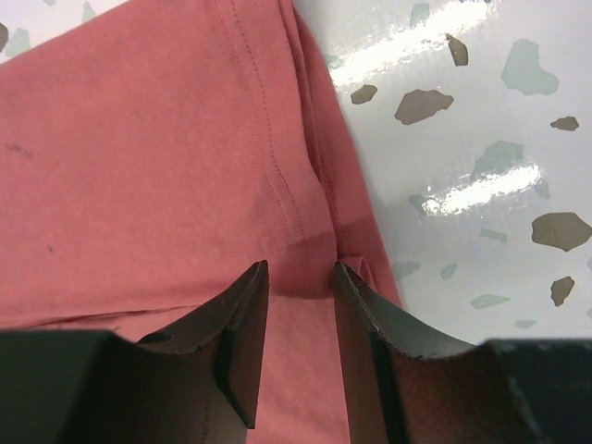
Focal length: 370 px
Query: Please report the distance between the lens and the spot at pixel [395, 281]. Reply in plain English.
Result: The camera is separated from the spot at pixel [395, 281] by 6.3 inches.
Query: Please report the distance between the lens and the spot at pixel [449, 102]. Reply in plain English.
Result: The camera is separated from the spot at pixel [449, 102] by 5.3 inches.
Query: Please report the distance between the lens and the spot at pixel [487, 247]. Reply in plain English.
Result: The camera is separated from the spot at pixel [487, 247] by 5.9 inches.
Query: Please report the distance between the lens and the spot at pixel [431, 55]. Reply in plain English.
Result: The camera is separated from the spot at pixel [431, 55] by 5.2 inches.
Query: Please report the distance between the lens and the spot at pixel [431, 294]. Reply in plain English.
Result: The camera is separated from the spot at pixel [431, 294] by 6.4 inches.
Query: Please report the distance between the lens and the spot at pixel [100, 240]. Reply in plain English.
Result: The camera is separated from the spot at pixel [100, 240] by 7.4 inches.
